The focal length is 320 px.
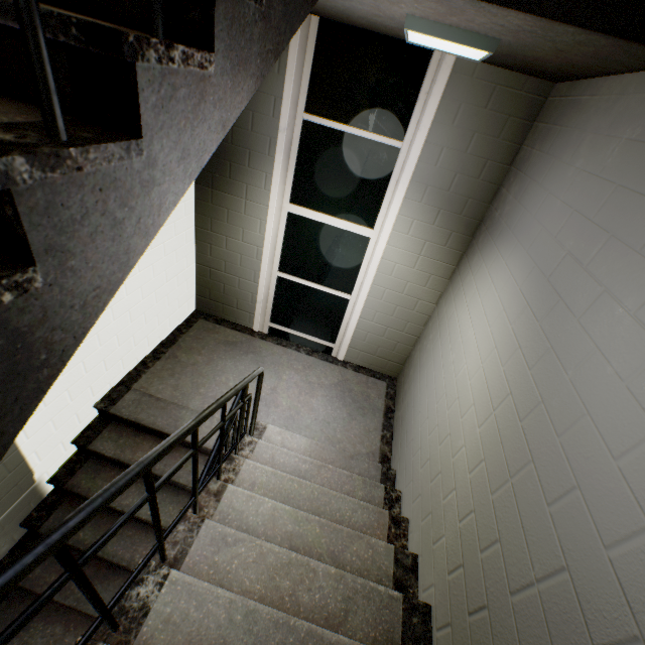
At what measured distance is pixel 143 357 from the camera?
373 centimetres

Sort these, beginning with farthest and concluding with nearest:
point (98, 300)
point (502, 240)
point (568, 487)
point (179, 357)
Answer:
point (179, 357) > point (502, 240) > point (568, 487) > point (98, 300)

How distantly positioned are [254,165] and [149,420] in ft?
9.08

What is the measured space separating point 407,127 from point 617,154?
191 centimetres

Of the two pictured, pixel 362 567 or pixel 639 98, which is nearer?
pixel 639 98

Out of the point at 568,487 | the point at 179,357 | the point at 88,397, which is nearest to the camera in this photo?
the point at 568,487

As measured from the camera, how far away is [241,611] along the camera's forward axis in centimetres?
145

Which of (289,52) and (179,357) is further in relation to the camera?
(179,357)

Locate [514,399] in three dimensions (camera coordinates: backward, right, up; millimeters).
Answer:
(-1651, 983, -395)

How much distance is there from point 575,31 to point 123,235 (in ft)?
5.87

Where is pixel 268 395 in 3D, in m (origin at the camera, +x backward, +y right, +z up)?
(-3.72, -0.62, -0.84)

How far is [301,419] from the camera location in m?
3.57

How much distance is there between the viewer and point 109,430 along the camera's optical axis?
125 inches

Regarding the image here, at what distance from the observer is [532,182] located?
2.28 m

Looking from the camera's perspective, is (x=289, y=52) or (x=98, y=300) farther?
(x=289, y=52)

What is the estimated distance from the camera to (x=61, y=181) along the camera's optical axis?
1.84 feet

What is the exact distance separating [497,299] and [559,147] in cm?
102

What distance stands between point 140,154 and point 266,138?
284cm

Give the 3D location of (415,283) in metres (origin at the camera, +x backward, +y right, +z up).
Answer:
(-3.62, 1.05, 0.44)

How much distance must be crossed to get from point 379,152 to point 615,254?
2400 millimetres

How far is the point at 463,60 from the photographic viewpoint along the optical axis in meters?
2.52

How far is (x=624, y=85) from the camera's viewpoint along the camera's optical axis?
5.31 ft

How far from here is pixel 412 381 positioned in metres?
3.62
